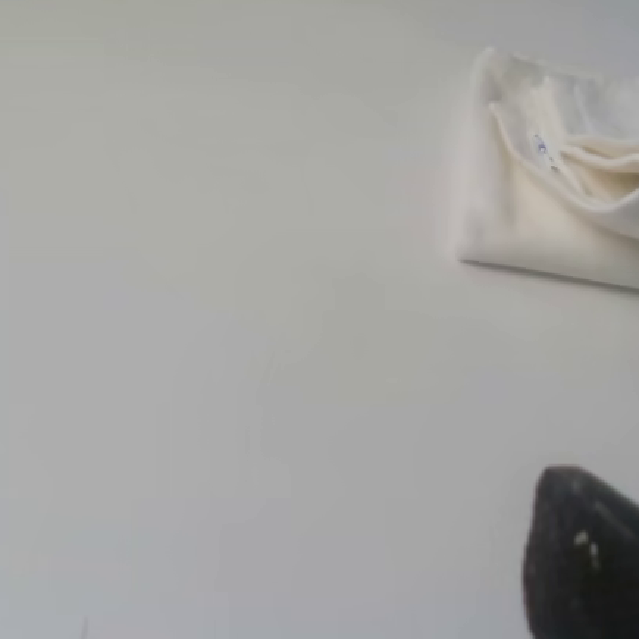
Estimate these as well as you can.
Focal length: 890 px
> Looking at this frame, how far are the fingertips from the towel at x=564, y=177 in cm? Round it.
It's 38 cm.
